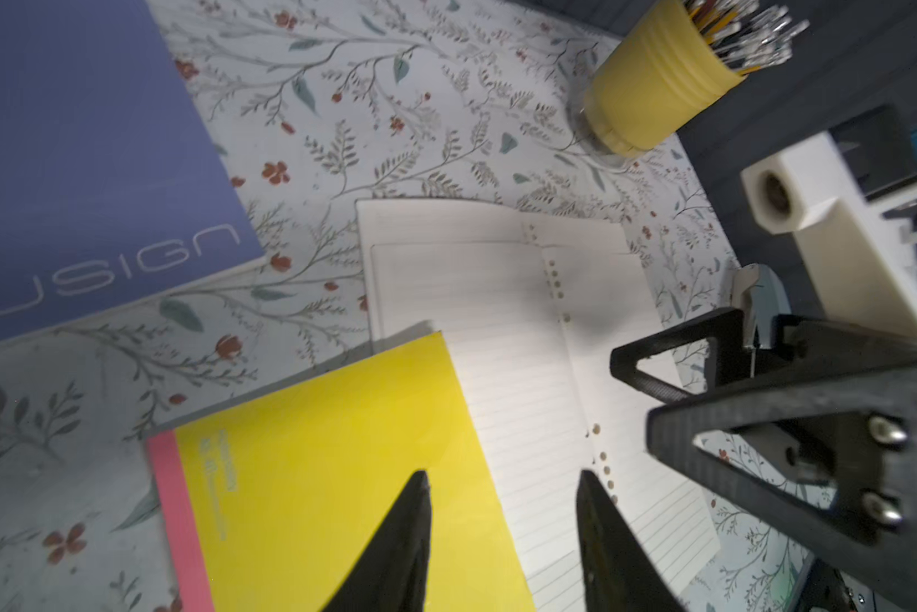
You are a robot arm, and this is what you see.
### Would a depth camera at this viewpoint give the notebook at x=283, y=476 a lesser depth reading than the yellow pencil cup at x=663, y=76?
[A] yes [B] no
[A] yes

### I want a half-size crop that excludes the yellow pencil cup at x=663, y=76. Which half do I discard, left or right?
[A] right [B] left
[A] right

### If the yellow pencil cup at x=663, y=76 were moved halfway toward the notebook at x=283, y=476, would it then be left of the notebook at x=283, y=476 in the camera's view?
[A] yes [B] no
[B] no

